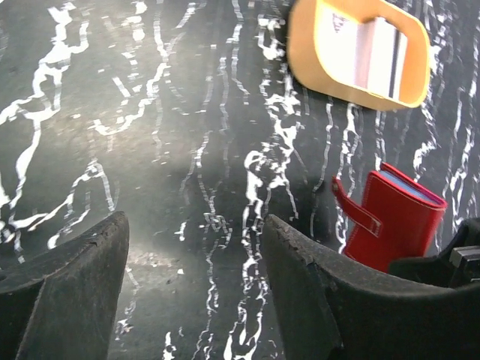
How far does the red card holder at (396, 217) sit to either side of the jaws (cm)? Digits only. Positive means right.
16.9
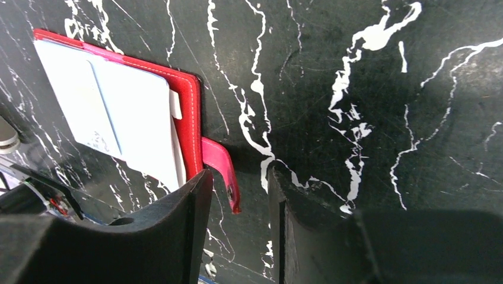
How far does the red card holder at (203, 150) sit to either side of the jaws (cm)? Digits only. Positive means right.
-2.4
